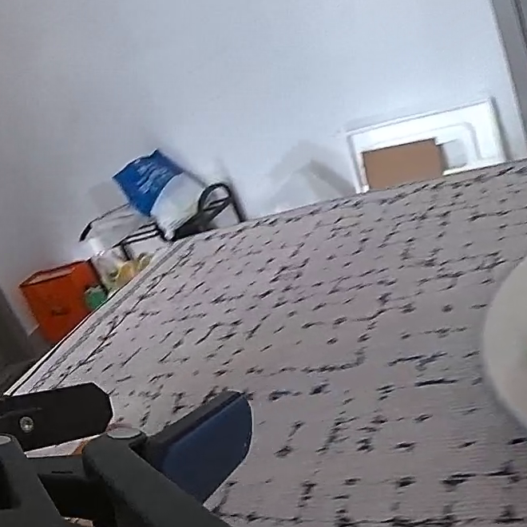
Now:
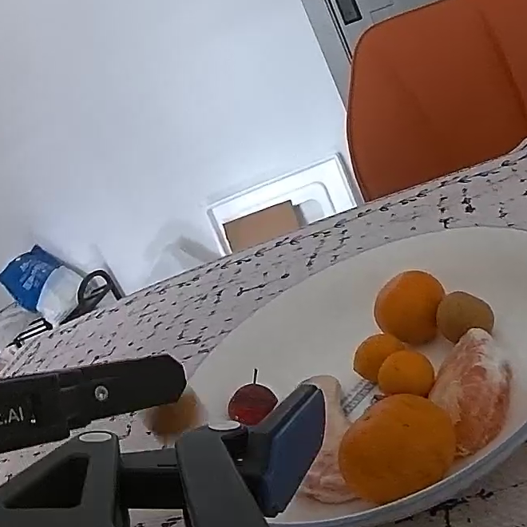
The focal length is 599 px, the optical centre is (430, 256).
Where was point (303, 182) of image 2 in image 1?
[449, 121]
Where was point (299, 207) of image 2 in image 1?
[443, 146]
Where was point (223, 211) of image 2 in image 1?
[363, 140]
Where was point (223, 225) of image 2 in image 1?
[362, 154]
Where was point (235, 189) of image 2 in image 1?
[376, 119]
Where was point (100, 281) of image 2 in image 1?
[221, 194]
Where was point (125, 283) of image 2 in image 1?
[247, 202]
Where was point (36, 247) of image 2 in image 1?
[156, 152]
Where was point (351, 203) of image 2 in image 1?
[496, 150]
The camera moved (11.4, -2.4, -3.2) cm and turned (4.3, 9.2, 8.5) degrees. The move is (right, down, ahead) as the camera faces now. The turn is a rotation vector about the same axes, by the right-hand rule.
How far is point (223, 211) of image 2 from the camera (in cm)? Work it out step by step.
Match in image 1: (363, 140)
Lens distortion: too large to triangulate
Depth ≈ 180.0 cm
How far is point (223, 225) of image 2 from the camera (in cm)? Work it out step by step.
Match in image 1: (362, 154)
Lens distortion: too large to triangulate
Depth ≈ 180.1 cm
